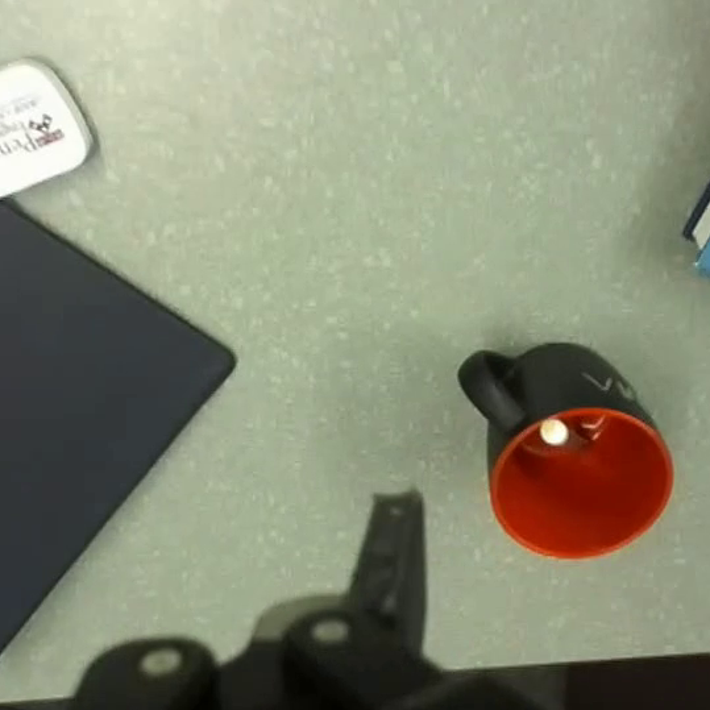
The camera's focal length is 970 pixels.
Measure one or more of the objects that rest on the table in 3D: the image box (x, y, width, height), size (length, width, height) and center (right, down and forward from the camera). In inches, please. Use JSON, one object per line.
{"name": "black and orange mug", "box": [458, 342, 215, 218], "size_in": [4.4, 3.5, 3.7], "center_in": [4.2, 1.5, 18.9]}

